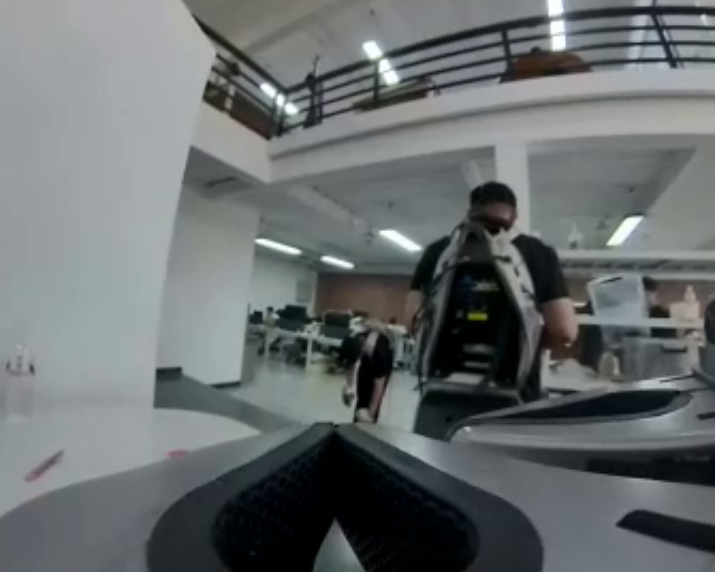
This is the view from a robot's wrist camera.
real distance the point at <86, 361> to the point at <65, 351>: 6.9 cm
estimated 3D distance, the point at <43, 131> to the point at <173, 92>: 49.1 cm
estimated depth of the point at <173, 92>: 87.2 cm
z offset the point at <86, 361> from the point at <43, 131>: 15.3 cm
